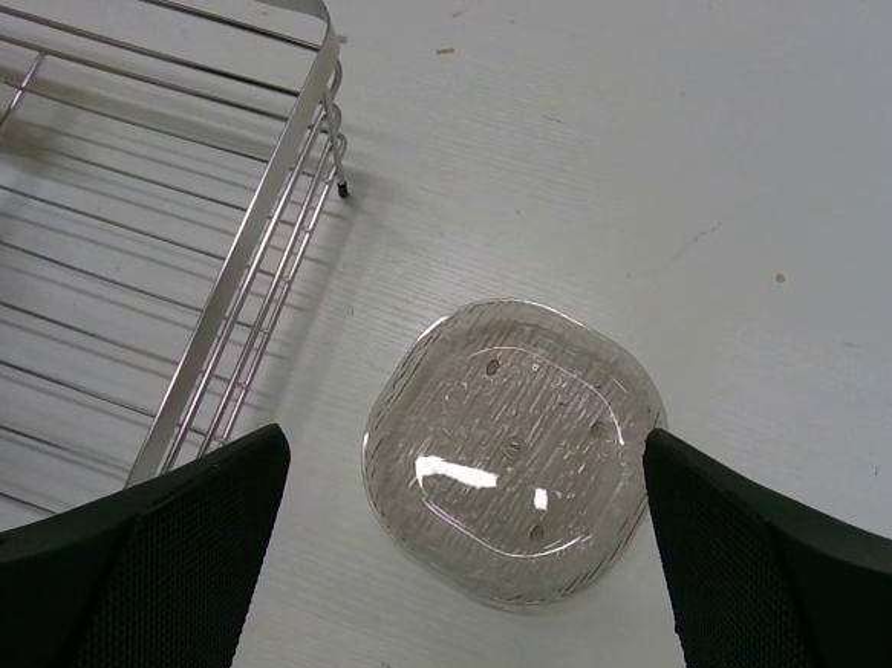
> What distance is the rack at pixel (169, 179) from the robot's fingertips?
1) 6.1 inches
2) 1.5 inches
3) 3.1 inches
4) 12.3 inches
4)
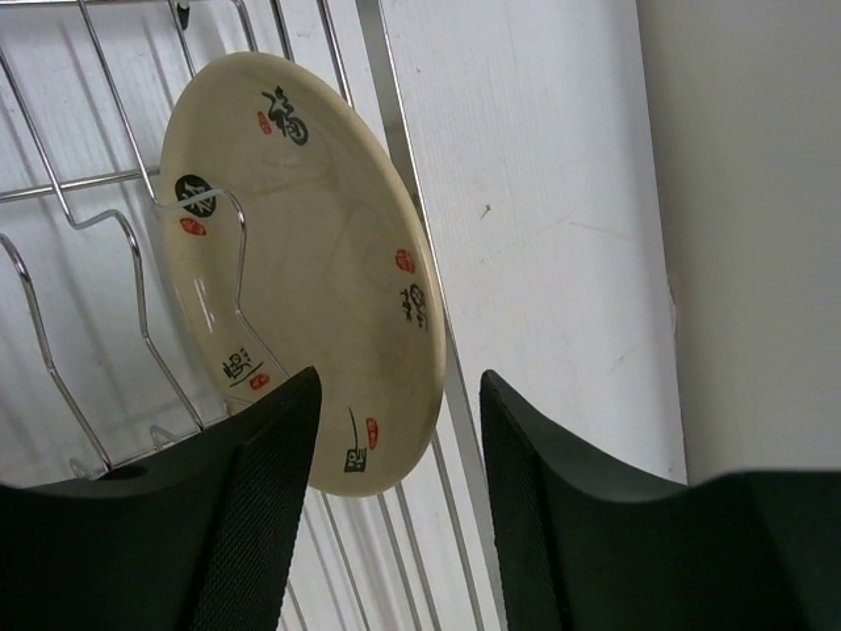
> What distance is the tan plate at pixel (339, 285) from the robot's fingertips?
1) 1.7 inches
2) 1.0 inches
1)
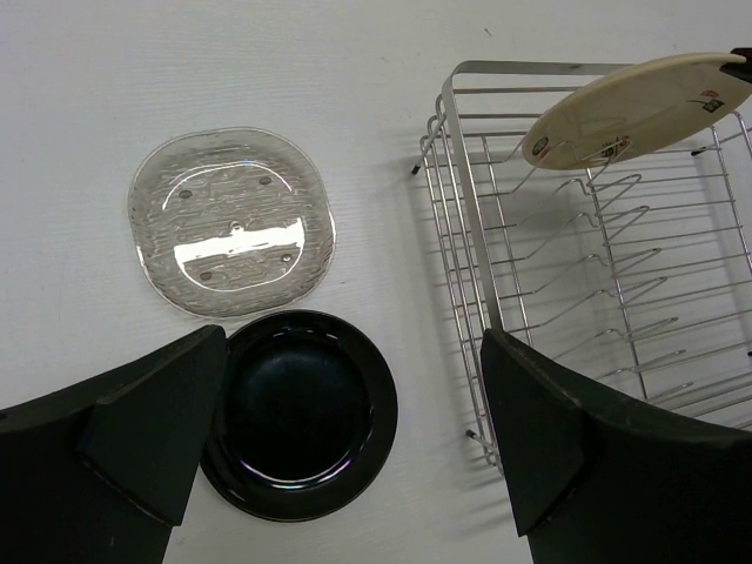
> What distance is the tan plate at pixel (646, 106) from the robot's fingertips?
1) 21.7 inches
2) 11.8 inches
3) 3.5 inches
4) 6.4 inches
2)
